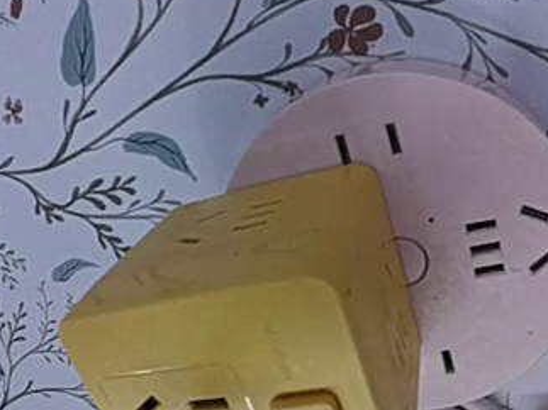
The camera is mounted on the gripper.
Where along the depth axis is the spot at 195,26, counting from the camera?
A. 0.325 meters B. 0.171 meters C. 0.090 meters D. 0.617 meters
B.

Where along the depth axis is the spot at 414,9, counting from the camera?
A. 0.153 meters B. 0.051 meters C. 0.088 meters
A.

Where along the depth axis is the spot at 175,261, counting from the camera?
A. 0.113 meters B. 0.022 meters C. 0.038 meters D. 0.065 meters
A.

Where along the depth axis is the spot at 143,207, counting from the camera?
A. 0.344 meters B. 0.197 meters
B.

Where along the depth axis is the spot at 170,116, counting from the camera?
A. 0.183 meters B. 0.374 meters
A.

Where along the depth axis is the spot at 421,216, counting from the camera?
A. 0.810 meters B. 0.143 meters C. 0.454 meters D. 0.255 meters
B.

